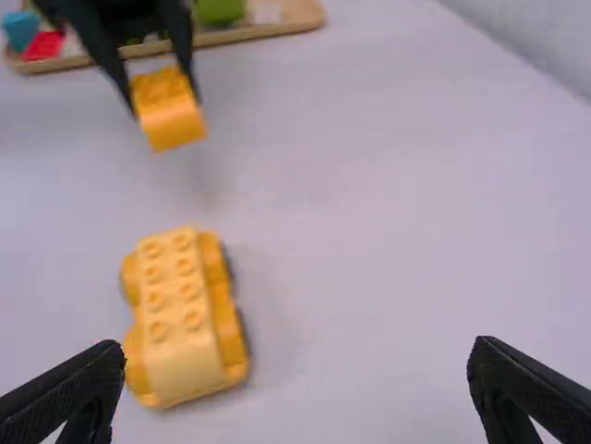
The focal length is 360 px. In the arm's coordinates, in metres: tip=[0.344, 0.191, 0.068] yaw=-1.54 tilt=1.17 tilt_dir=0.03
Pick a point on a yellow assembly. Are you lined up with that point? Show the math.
Yellow assembly: pixel (186, 342)
Going straight down, the gripper lands at: (297, 442)
Gap right in the image ≈ -0.053 m
Gap up in the image ≈ 0.035 m
Image right, in the arm's axes = (cos(yaw), sin(yaw)) = (cos(-1.54), sin(-1.54)) = (0.031, -1.000)
Image up, in the arm's axes = (-sin(yaw), cos(yaw)) = (1.000, 0.031)
Move = gap right × image right + gap up × image up = -0.053 × (0.031, -1.000) + 0.035 × (1.000, 0.031) = (0.033, 0.054) m
Goal = tip + move = (0.344, 0.191) + (0.033, 0.054) = (0.377, 0.245) m
Distance to move = √(0.033² + 0.054²) = 0.063 m
Lined up (within 0.02 m)? 0.063 ≥ 0.02, so no
